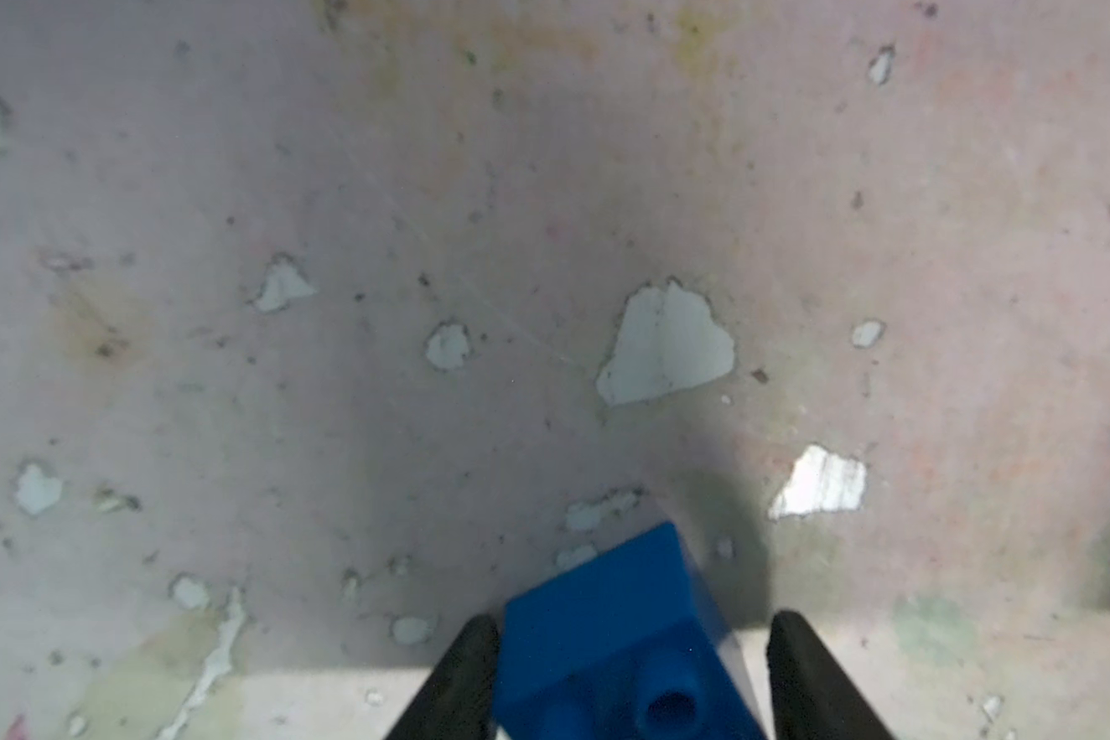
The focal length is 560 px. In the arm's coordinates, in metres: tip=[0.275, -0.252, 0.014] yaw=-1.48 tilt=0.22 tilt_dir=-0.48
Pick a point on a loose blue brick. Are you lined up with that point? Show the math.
Loose blue brick: at (603, 653)
Spot straight below the gripper: (634, 619)
Offset right in the image ~ -0.006 m
Offset up in the image ~ 0.011 m, after correcting for the viewing angle (in raw pixels, the point is below the landing spot)
Image right, in the arm's axes = (cos(yaw), sin(yaw)) = (cos(-1.48), sin(-1.48)) = (0.091, -0.996)
Image up, in the arm's axes = (-sin(yaw), cos(yaw)) = (0.996, 0.091)
Move = offset right * image right + offset up * image up = -0.006 * (0.091, -0.996) + 0.011 * (0.996, 0.091) = (0.010, 0.007) m
Target = tip + move = (0.275, -0.252) + (0.010, 0.007) = (0.285, -0.245) m
Distance to move = sqrt(0.010**2 + 0.007**2) = 0.012 m
Lined up (within 0.02 m)? 0.012 < 0.02, so yes
